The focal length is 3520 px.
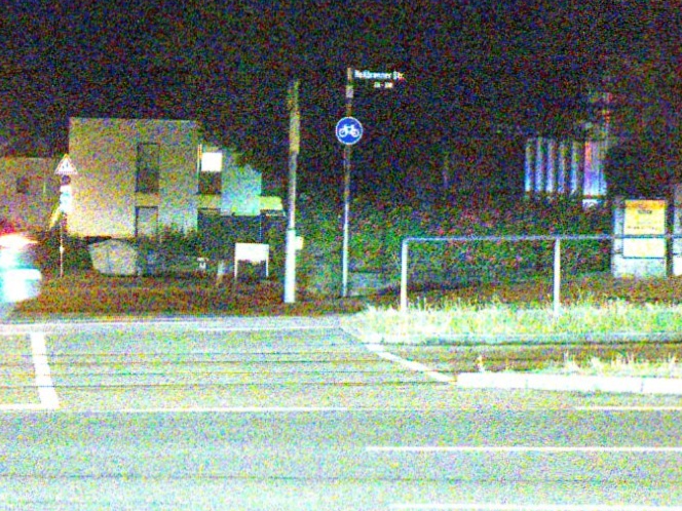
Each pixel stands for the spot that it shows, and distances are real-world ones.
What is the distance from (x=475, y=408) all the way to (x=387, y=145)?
121 feet

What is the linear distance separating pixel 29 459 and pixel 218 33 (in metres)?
56.5

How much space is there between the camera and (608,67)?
5874 centimetres

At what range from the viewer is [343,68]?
2318 inches

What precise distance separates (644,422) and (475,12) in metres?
35.9

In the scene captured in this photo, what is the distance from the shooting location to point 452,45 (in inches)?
2286

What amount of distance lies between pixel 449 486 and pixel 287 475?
101 centimetres

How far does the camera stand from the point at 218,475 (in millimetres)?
18716

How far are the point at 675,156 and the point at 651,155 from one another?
0.58m

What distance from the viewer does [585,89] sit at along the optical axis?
59084 mm

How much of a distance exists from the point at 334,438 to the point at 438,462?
1.65 metres

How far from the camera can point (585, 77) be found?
58.7 meters

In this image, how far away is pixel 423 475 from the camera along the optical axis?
18849 mm

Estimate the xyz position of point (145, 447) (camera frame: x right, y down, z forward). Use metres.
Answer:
(-1.14, 1.12, 20.53)

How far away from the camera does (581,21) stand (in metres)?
54.3

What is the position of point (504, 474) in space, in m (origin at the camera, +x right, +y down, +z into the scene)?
(0.88, 1.16, 18.88)

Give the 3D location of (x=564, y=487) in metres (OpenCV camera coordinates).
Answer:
(1.15, 1.20, 18.25)

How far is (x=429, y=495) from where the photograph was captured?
17.9 metres
